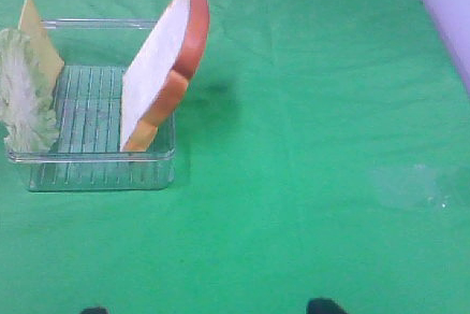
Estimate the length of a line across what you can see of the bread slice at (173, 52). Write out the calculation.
Actual size ≈ 13.7 cm
Endpoints: (120, 137), (206, 1)
Size in pixels = √((206 - 120)² + (137 - 1)²) = 161 px
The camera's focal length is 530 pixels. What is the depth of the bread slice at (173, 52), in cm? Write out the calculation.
Depth = focal length · actual size / size in pixels = 530 · 13.7 / 161 = 45.1 cm
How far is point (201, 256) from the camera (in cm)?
42.0
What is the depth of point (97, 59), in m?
0.569
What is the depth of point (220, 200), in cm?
45.7
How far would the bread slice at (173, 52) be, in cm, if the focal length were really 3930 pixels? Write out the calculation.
Depth = focal length · actual size / size in pixels = 3930 · 13.7 / 161 = 334.4 cm
